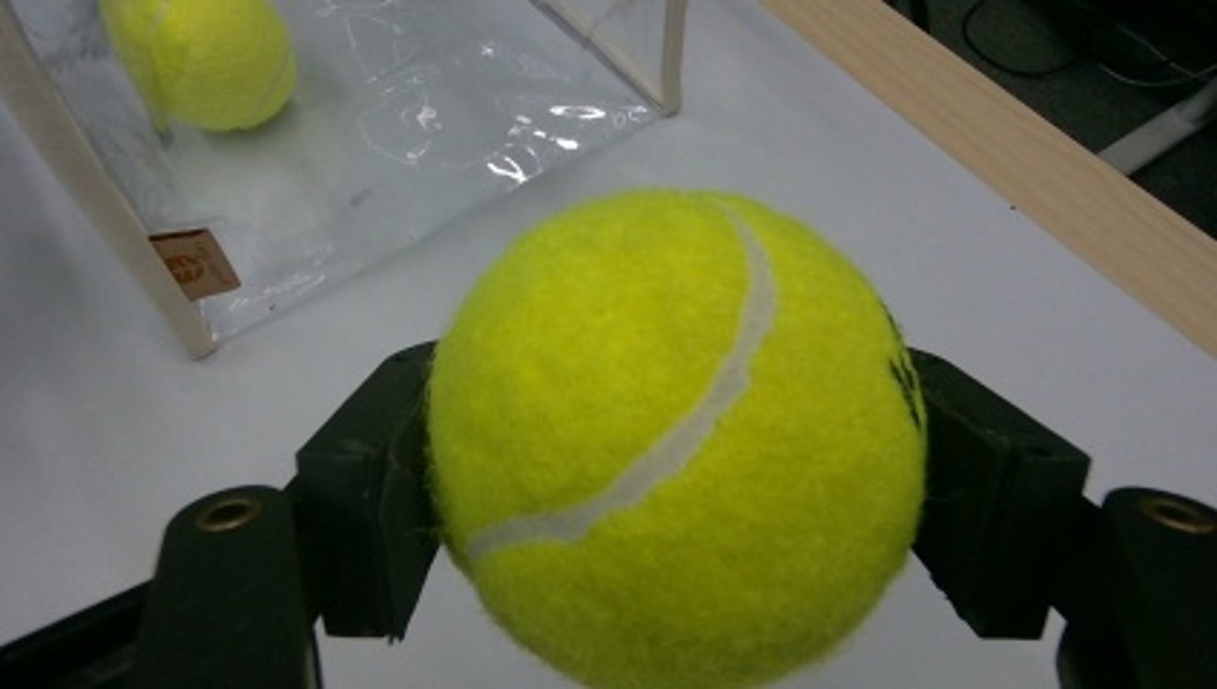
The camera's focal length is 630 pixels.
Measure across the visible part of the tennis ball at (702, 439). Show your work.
True size ≈ 5.9 cm
Opposite edges: (431, 439), (925, 439)
Apparent size = 925 - 431 = 494 px
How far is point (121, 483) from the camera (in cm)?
22.2
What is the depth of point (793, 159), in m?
0.31
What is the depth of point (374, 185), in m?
0.29
